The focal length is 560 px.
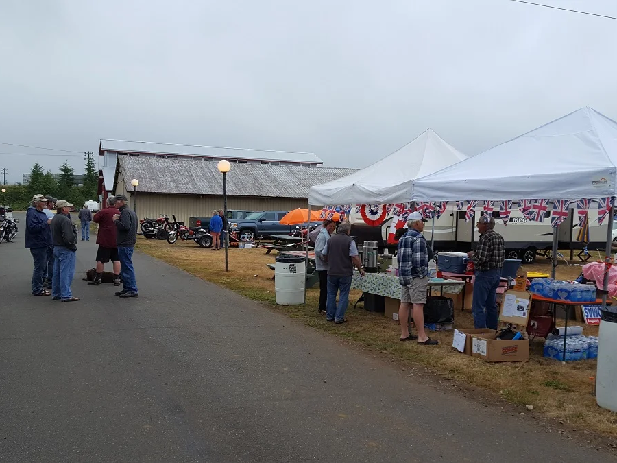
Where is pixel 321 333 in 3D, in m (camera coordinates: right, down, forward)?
(0.19, 1.50, 8.24)

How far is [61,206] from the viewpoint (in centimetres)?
1019

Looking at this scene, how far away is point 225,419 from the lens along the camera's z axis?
15.4ft

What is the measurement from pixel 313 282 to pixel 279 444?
8667 mm

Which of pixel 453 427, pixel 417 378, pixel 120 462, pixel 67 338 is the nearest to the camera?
pixel 120 462

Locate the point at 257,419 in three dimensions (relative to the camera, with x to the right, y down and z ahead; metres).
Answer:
(-0.43, 1.58, 4.72)

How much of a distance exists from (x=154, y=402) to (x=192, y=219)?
25.0 meters

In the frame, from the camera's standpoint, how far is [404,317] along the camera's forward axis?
25.4ft

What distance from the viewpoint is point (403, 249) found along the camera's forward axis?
7.53 m

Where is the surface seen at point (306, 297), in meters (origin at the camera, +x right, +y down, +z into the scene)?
(-0.03, 1.37, 11.63)

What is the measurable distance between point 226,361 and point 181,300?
177 inches

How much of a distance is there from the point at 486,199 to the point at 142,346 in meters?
4.95

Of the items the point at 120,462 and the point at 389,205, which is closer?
the point at 120,462

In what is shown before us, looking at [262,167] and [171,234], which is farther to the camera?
[262,167]

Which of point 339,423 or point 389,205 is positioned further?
point 389,205

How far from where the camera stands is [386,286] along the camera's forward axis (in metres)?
9.06

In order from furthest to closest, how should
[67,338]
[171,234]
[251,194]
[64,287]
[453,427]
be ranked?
1. [251,194]
2. [171,234]
3. [64,287]
4. [67,338]
5. [453,427]

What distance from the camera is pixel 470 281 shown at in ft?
32.8

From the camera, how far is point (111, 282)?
501 inches

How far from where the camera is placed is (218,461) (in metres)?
3.91

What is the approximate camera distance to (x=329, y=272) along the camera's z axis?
29.1 feet

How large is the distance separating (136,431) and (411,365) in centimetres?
340

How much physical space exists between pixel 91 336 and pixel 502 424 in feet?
17.6
